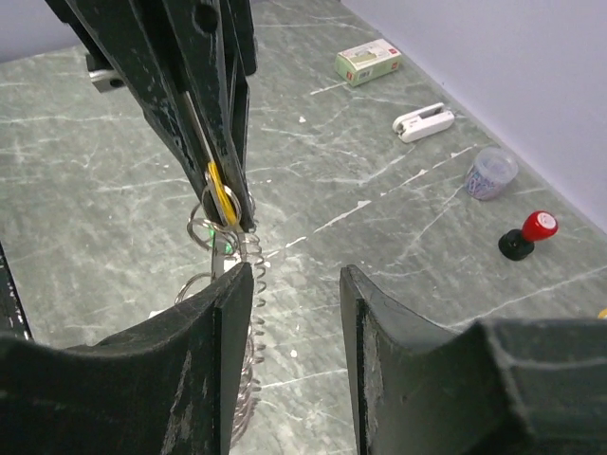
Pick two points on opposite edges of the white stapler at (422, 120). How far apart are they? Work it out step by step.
Physical size ≈ 4.3 cm
Edges: (419, 110), (428, 135)
Size in the image = √((428 - 419)² + (135 - 110)²) = 27 px
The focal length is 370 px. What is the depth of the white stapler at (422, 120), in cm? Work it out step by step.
Depth = focal length · physical size / size in the image = 370 · 4.3 / 27 = 58.9 cm
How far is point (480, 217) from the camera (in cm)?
54.4
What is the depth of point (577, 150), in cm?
56.0
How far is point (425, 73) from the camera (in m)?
0.706
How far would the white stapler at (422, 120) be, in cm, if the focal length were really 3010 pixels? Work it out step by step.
Depth = focal length · physical size / size in the image = 3010 · 4.3 / 27 = 479.4 cm
